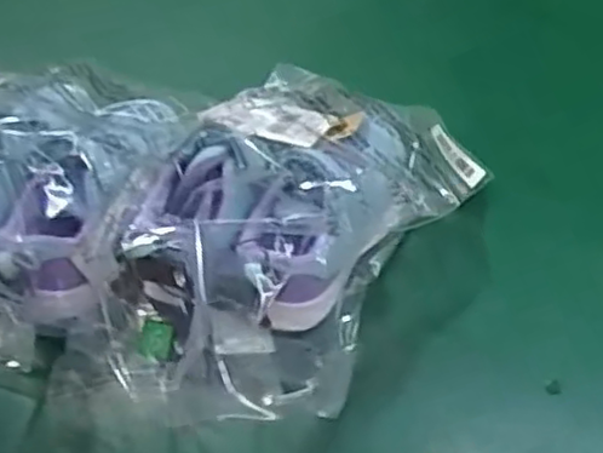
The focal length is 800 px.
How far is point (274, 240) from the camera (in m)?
0.488
